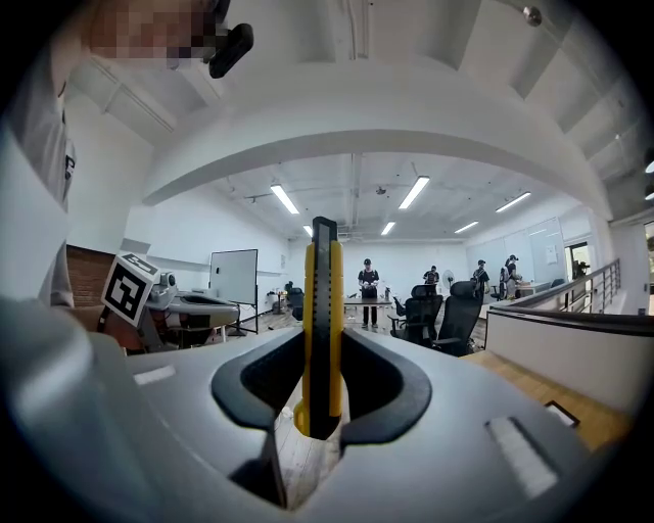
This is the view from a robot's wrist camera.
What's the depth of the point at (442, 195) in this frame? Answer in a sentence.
The point at (442, 195) has a depth from the camera of 412 cm.
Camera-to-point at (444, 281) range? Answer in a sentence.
The photo places the point at (444, 281) at a depth of 554 cm.
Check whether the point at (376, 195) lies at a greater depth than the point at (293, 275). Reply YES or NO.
NO
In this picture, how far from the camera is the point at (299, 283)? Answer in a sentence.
Looking through the camera, the point at (299, 283) is about 664 cm away.
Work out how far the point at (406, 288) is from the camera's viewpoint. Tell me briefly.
The depth of the point at (406, 288) is 589 cm.
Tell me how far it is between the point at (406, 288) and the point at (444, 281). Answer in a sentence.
The point at (444, 281) lies at a distance from the point at (406, 288) of about 171 cm.
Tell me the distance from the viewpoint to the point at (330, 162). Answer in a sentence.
From the look of it, the point at (330, 162) is 295 cm from the camera.
